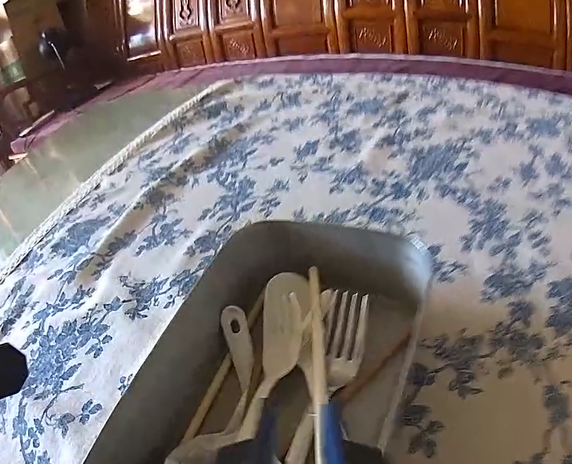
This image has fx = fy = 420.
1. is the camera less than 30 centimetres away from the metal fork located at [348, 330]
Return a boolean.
True
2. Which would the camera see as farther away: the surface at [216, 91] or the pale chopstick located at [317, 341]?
The surface at [216, 91] sits farther back.
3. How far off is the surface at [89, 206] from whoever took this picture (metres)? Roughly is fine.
Estimated at 0.47 metres.
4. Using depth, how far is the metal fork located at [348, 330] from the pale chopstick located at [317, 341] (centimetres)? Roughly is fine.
About 2 centimetres.
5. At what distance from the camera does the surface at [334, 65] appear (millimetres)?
That's 1147 millimetres.
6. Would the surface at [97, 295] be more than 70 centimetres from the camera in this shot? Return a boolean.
False
